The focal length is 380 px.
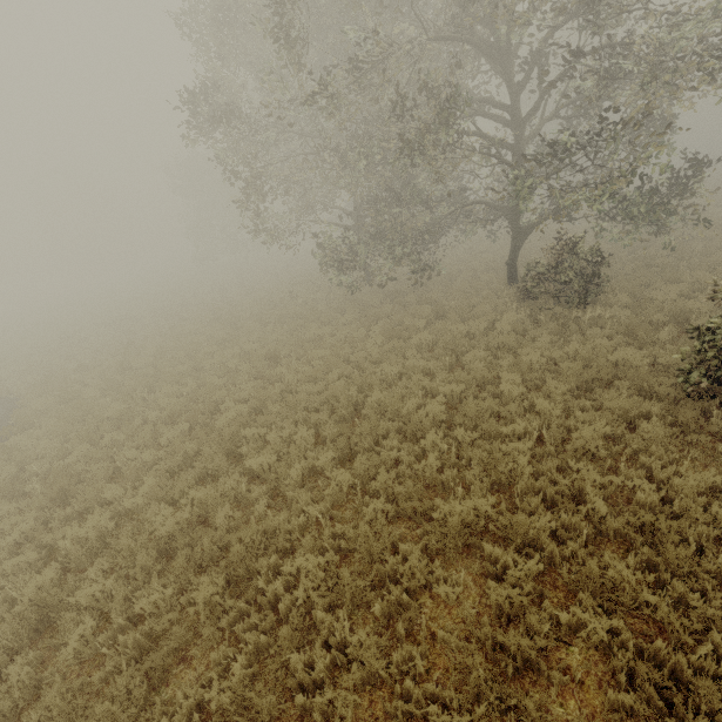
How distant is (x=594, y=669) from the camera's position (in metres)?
3.95

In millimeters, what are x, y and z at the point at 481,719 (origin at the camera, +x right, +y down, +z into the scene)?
(1236, 3656, 3782)

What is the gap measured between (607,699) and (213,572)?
16.4 ft

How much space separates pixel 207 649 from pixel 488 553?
4011mm

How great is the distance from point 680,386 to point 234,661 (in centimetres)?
923

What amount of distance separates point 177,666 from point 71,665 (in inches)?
63.4

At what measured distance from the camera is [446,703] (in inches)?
155

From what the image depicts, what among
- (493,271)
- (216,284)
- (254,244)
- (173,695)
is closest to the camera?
(173,695)

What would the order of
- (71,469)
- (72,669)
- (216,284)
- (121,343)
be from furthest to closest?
(216,284) → (121,343) → (71,469) → (72,669)

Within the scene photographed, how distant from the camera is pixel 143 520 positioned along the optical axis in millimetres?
7093

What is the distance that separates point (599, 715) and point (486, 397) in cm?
586

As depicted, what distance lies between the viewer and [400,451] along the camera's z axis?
7.78 m

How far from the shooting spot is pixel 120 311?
100ft

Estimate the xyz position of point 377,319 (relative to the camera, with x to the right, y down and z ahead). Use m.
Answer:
(0.70, -1.73, 15.80)

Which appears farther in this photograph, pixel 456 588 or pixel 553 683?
pixel 456 588

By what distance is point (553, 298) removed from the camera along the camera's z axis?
1259 centimetres

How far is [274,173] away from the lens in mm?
16542

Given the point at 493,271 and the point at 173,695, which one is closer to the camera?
the point at 173,695

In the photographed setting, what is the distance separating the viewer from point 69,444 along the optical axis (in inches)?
416

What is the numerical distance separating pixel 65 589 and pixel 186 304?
79.3ft

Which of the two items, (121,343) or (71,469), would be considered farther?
(121,343)

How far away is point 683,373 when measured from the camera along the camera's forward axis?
737 centimetres
